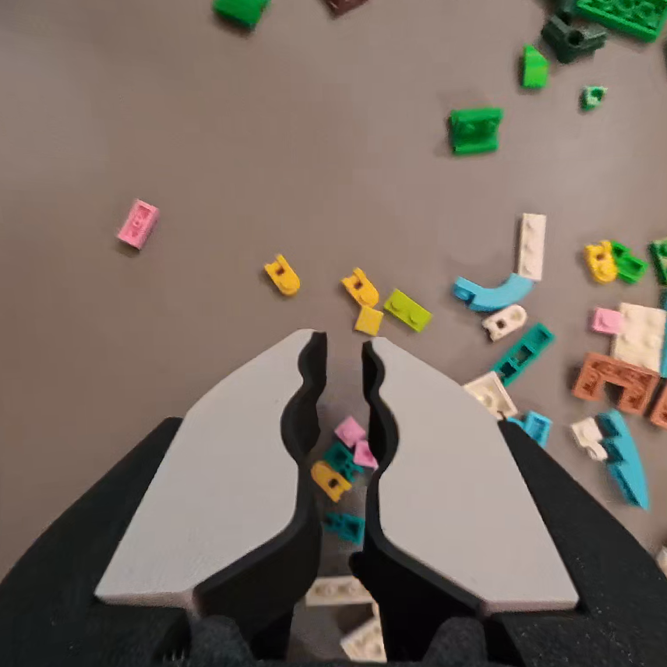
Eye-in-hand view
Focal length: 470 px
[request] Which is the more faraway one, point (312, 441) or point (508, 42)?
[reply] point (508, 42)
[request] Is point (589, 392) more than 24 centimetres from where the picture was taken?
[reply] nope
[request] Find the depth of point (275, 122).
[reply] about 18.9 centimetres
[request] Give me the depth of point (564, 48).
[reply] about 18.2 centimetres
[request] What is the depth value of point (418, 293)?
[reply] about 17.4 centimetres
